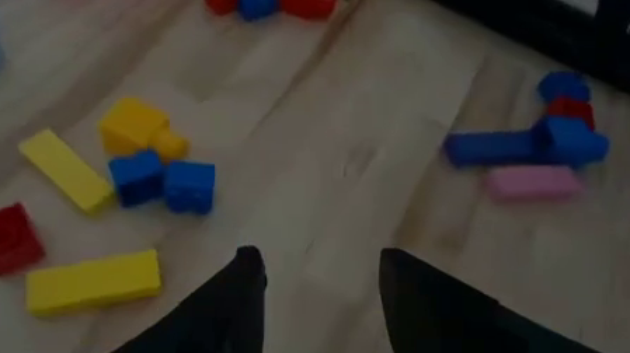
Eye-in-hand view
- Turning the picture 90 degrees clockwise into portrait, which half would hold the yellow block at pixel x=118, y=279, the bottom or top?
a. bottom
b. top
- b.
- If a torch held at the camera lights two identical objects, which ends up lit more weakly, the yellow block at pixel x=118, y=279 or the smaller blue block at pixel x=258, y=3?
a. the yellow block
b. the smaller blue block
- b.
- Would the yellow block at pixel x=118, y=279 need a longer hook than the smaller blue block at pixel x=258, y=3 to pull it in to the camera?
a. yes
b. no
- b.
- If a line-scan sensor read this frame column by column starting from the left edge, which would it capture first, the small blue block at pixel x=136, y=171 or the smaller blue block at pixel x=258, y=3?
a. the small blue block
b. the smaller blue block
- a.
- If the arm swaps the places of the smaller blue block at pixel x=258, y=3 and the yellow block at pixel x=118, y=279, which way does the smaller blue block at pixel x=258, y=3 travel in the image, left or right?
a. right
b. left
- b.
